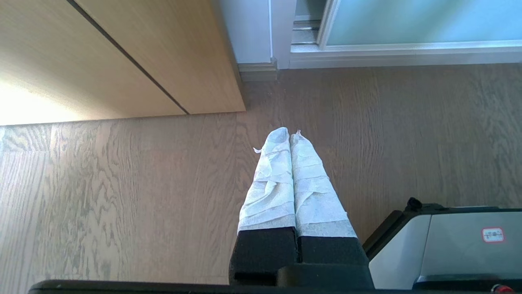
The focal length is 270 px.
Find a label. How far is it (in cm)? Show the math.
Location: (492, 233)
Edge pixels: (482, 235), (503, 234)
Apparent size = √((503 − 482)² + (235 − 234)²) = 21 px
Actual size ≈ 3.4 cm
Distance from the camera = focal length × actual size / apparent size = 270 × 3.4 / 21 = 43.7 cm
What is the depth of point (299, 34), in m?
0.72
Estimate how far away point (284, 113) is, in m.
0.76
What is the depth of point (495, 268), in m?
0.44
